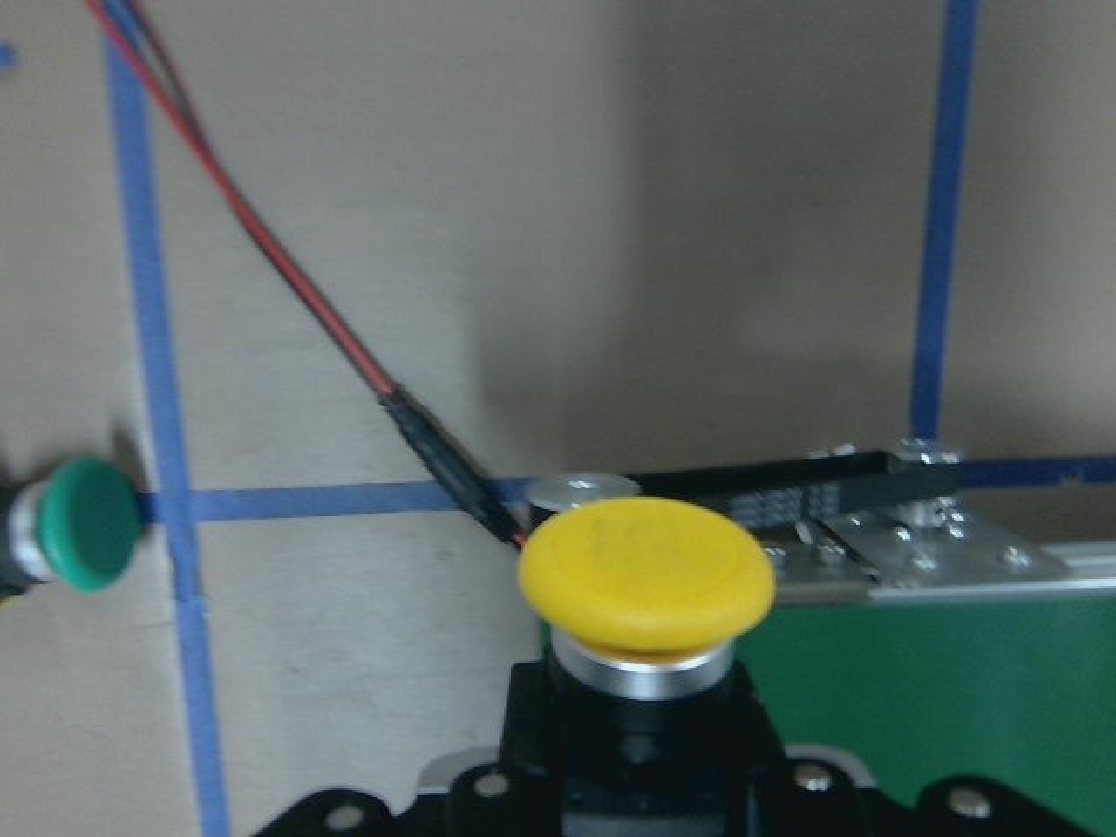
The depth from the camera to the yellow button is 0.134 metres.
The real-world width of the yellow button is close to 0.044 metres.
